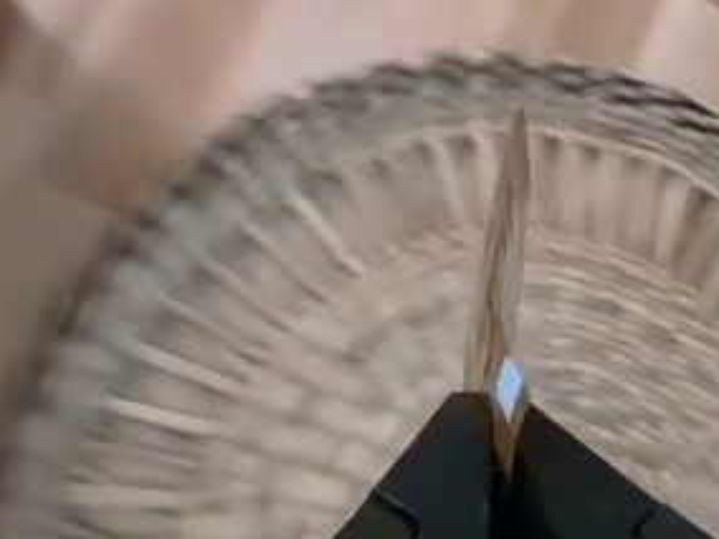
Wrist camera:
Q: Find the distance between the spot at (320, 312) and the camera. Report lengths in m. Just the number.
A: 0.276
Q: Which is at a greater distance from the camera, the spot at (677, 494) or the spot at (150, 289)?
A: spot at (677, 494)
Q: I want to know how far the spot at (375, 241) is from the camera. Report lengths in m. Just the number.
A: 0.281
Q: What's the spatial distance between the spot at (375, 241) and the spot at (320, 312), in m? Just the number.
A: 0.031
